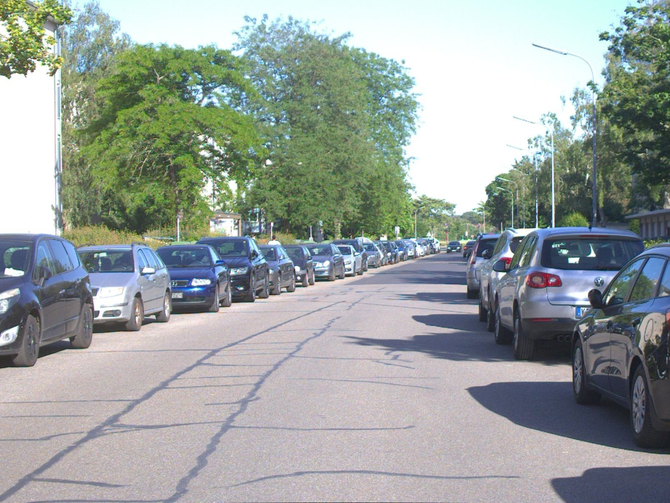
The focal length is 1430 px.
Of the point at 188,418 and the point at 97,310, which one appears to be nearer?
the point at 188,418

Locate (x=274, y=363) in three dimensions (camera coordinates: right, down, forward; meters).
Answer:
(-0.74, 1.36, 17.59)

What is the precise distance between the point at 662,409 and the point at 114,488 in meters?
3.83

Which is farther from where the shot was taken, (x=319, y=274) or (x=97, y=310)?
(x=319, y=274)

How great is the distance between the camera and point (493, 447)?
35.2 ft

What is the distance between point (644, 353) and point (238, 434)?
3192mm

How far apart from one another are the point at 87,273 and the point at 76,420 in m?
7.55

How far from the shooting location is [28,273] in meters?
19.8

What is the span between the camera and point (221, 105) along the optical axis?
68.6 m

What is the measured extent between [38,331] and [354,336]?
20.5 feet

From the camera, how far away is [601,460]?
401 inches

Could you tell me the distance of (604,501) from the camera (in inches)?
339

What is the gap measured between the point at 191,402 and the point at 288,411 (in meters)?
1.41

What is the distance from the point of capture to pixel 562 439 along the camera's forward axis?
1123 centimetres

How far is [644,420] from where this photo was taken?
1053 centimetres

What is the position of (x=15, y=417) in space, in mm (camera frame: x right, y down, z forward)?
(-2837, 1464, 12766)

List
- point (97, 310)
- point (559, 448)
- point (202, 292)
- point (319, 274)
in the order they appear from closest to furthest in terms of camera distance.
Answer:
point (559, 448)
point (97, 310)
point (202, 292)
point (319, 274)

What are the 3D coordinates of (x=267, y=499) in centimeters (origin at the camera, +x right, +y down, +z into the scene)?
(-40, 146, 852)

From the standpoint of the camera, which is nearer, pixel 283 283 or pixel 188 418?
pixel 188 418

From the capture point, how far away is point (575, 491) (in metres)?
8.97

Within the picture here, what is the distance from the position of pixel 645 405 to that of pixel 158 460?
3547 millimetres

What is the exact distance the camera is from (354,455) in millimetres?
10308

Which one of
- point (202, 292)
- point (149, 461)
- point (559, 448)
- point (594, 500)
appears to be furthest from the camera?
point (202, 292)
